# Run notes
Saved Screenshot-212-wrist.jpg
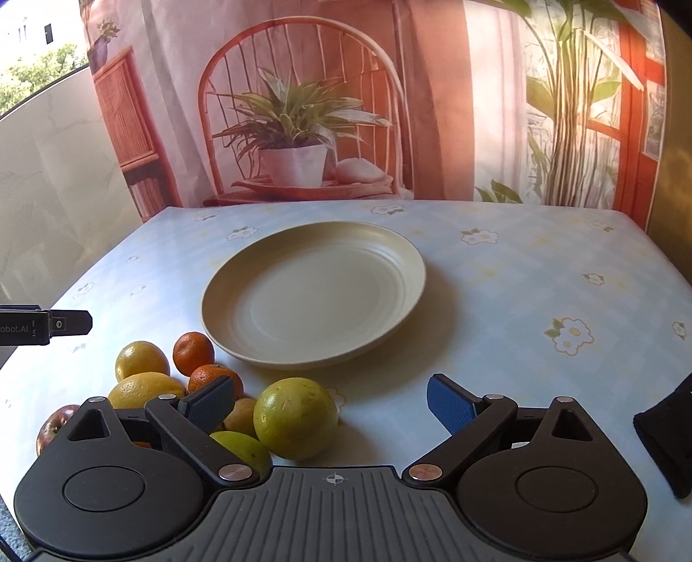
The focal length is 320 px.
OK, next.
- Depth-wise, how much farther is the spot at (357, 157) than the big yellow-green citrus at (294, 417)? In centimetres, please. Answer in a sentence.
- The additional distance from the camera to the spot at (357, 157), beyond the big yellow-green citrus at (294, 417), is 36.4 cm.
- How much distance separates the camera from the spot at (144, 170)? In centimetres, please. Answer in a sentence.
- From the viewpoint of this photo, the spot at (144, 170) is 65.9 cm away.
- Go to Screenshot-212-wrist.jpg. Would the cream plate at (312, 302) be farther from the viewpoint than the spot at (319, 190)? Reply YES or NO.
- NO
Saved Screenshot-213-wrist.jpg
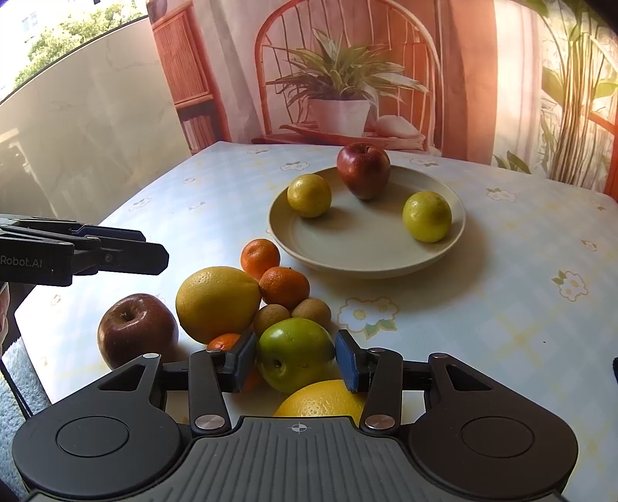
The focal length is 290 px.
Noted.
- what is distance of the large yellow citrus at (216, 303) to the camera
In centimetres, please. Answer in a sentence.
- The distance between the lens and the large yellow citrus at (216, 303) is 18.1 cm.
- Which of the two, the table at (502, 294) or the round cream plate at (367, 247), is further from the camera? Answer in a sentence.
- From the camera's viewpoint, the farther of the table at (502, 294) and the round cream plate at (367, 247) is the round cream plate.
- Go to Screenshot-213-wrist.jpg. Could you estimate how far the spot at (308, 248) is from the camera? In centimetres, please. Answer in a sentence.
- The spot at (308, 248) sits 27.1 cm from the camera.
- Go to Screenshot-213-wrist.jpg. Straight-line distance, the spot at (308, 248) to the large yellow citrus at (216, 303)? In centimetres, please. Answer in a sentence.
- The estimated distance from the large yellow citrus at (216, 303) to the spot at (308, 248) is 11.7 cm.
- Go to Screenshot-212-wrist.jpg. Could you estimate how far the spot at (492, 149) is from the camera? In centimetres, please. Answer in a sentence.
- By my estimate, the spot at (492, 149) is 44.7 cm from the camera.
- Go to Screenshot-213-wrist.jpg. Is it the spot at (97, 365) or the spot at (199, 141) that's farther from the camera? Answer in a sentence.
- For the spot at (97, 365) versus the spot at (199, 141), the deeper object is the spot at (199, 141).
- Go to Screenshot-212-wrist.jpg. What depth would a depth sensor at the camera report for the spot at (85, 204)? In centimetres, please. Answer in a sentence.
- The image puts the spot at (85, 204) at a depth of 78.3 cm.
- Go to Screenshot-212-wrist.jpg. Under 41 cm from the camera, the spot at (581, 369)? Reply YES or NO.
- YES
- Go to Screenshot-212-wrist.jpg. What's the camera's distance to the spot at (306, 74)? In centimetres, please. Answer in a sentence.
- The camera is separated from the spot at (306, 74) by 43.9 cm.
